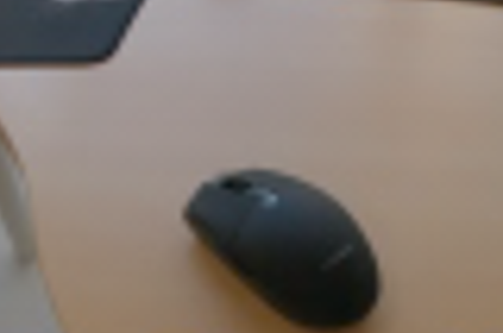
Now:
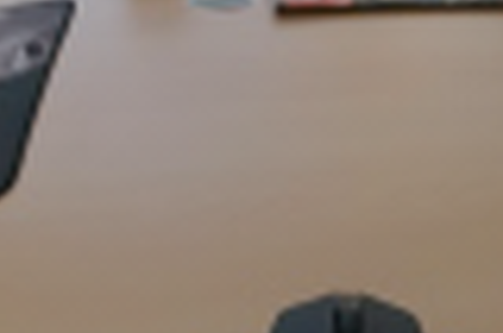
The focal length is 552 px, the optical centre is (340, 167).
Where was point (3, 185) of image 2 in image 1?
[103, 57]
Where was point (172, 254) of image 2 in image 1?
[222, 104]
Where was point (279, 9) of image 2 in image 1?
out of view
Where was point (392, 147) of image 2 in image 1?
[389, 69]
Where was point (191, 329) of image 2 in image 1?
[226, 142]
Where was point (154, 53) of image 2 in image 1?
out of view
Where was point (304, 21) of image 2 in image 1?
out of view
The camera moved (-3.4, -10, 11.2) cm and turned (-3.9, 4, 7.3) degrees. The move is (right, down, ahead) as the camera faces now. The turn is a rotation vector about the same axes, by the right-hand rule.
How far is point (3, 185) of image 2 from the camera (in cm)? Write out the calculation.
Match in image 1: (103, 57)
Lens distortion: too large to triangulate
Depth by eye ≈ 27.8 cm
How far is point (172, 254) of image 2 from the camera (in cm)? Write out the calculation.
Match in image 1: (222, 104)
Lens distortion: too large to triangulate
Depth by eye ≈ 25.9 cm
